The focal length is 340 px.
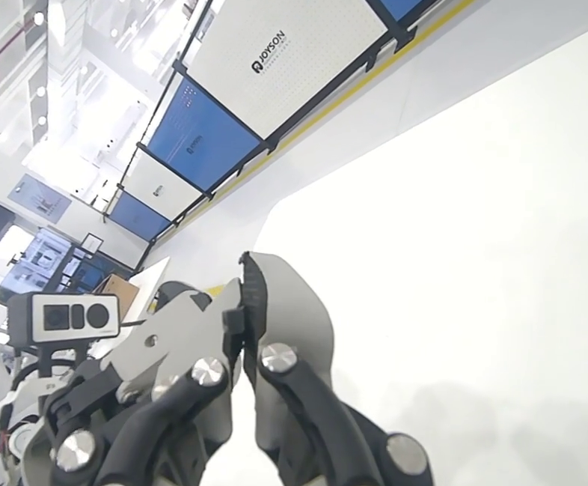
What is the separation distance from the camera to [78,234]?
4.030m

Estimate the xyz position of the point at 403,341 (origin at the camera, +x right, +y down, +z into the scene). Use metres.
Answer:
(0.099, 0.092, 0.305)

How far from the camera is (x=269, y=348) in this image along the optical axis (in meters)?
0.085

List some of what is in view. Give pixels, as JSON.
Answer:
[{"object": "zip tie", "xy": [233, 323]}]

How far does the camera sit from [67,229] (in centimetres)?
396.5

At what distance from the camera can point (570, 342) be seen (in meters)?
0.218

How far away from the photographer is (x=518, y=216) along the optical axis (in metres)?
0.294

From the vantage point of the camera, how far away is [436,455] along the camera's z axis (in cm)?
23.2

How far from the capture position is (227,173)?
3250 millimetres

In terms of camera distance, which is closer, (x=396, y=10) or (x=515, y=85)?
(x=515, y=85)

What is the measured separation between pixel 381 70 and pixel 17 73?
4822 millimetres

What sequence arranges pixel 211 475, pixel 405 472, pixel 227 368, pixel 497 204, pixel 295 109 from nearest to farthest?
pixel 405 472
pixel 227 368
pixel 497 204
pixel 211 475
pixel 295 109

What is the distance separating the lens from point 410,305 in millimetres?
321

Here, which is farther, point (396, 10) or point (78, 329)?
point (396, 10)

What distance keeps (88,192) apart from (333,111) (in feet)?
14.461

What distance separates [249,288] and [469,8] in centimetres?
195.3

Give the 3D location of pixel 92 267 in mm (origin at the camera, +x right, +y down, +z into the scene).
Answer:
(-2518, 322, 3931)

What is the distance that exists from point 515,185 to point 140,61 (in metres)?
6.043
